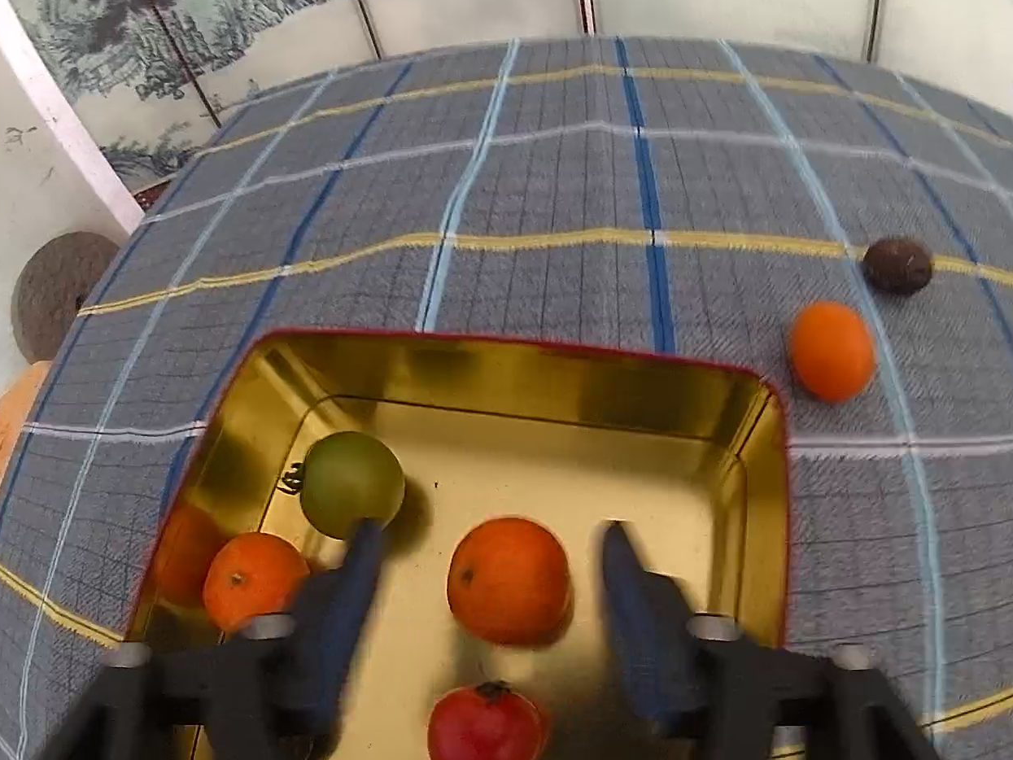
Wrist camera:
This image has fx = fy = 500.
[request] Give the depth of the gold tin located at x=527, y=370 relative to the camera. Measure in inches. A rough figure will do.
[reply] Depth: 6 inches.
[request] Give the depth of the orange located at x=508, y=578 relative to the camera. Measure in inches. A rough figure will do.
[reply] Depth: 5 inches.
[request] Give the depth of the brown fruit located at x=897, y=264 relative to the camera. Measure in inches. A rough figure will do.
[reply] Depth: 6 inches.
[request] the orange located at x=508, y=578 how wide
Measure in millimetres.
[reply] 35 millimetres wide.
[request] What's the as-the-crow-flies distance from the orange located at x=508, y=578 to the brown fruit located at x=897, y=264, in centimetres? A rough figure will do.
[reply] I get 22 centimetres.
